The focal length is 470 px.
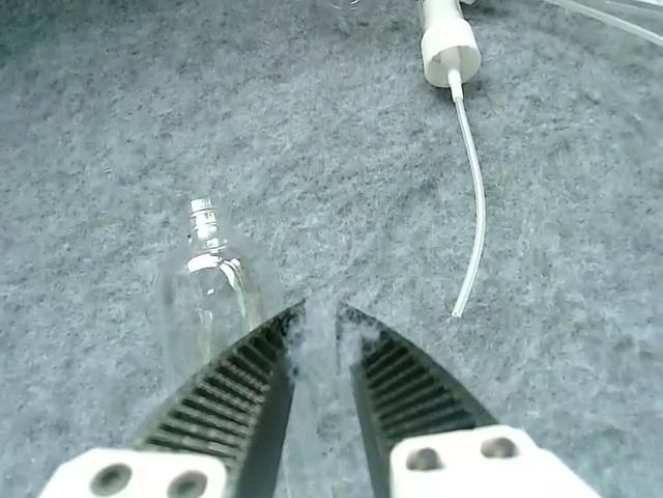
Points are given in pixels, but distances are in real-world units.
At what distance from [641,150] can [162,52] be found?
222 millimetres

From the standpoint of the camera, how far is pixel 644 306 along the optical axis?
0.160 meters

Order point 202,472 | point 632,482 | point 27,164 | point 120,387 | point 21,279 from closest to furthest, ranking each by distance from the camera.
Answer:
point 202,472 → point 632,482 → point 120,387 → point 21,279 → point 27,164

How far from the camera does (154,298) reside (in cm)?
18.8

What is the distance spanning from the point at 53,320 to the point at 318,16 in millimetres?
184

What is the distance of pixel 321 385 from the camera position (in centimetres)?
16.6

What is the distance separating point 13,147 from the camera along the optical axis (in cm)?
22.9

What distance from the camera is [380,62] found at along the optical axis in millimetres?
216

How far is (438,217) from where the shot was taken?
183 millimetres

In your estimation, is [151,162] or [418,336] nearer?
[418,336]

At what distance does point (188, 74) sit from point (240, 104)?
0.117 ft

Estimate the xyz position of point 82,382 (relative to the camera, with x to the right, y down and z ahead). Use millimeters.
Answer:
(-95, 51, 180)

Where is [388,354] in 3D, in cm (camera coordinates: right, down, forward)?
(1.3, 2.5, 11.0)

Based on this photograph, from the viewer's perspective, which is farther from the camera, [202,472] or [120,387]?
[120,387]

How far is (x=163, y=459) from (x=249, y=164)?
147mm

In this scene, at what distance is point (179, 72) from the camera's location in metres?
0.232

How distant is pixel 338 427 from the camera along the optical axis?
0.160 m

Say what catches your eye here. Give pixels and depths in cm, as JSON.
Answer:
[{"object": "carpet", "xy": [124, 125], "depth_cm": 22.4}, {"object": "uncapped bottle", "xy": [207, 297], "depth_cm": 18.5}]
